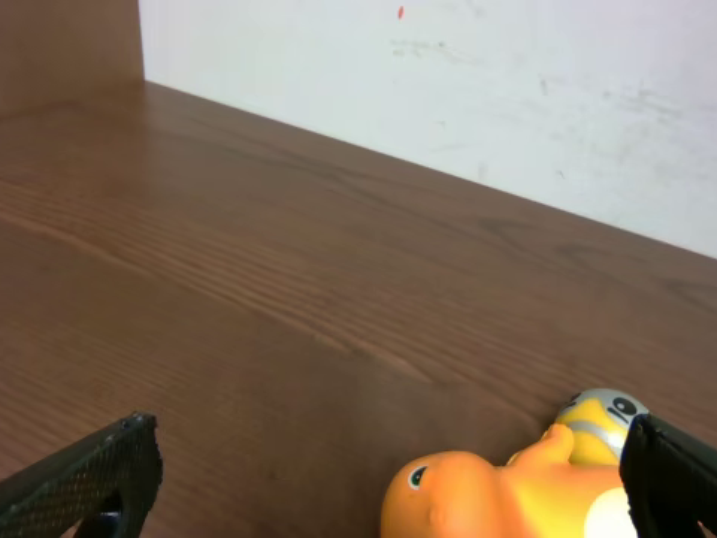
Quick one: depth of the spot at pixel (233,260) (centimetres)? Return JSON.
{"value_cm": 41.1}
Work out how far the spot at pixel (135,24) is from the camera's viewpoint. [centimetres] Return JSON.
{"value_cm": 68.2}
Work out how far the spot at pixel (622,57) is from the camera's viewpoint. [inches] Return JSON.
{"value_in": 19.3}
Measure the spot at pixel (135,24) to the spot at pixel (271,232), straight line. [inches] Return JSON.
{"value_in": 17.5}
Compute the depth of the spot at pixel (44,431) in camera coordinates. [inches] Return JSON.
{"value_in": 10.5}
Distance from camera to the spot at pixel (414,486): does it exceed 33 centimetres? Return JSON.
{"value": false}
